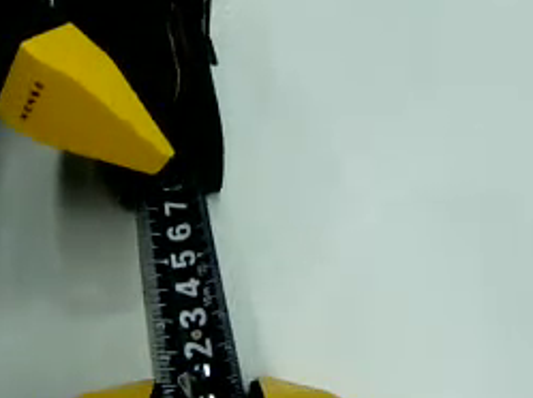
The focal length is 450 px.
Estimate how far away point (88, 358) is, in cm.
13.7
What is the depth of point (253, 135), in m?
0.183
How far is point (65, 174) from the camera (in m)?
0.185
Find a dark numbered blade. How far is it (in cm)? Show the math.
Position in the image: (189, 281)
Opposite edges: (148, 315), (223, 299)
Apparent size = √((223 − 148)² + (315 − 299)²) = 77 px
Physical size ≈ 2.3 cm
Depth = focal length × physical size / apparent size = 450 × 2.3 / 77 = 13.4 cm
